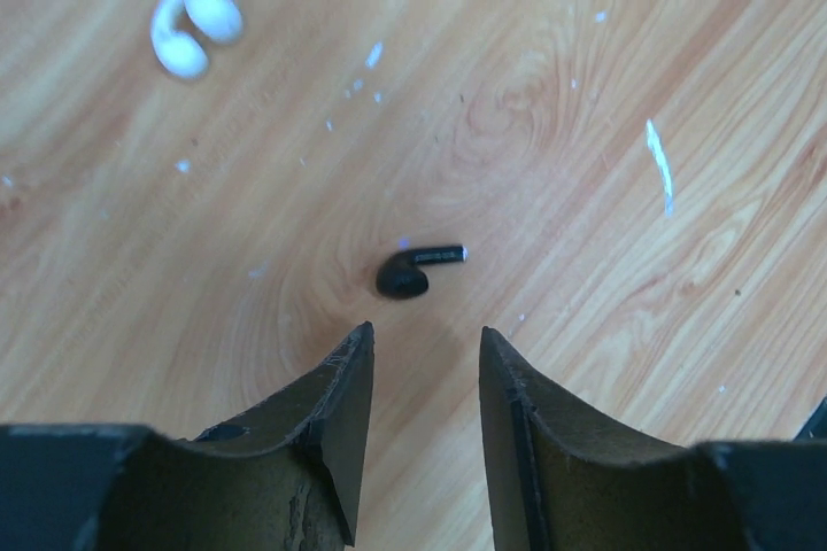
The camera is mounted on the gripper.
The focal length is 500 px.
how much to nudge the hand left or right for the glossy black plastic earbud near 400,280
Reply in plain English.

Roughly 0.9 cm to the left for the glossy black plastic earbud near 400,280.

With 8 cm more along my pointing direction, would I still be short of the tiny white earbud near 180,54? Reply YES or NO.

NO

Is the tiny white earbud near 180,54 located on the left relative to the gripper in this image? Reply YES or NO.

YES

The glossy black plastic earbud near 400,280 — how far ahead of the fingertips along the approach axis? Tell me briefly.

The glossy black plastic earbud near 400,280: 2.3 cm.

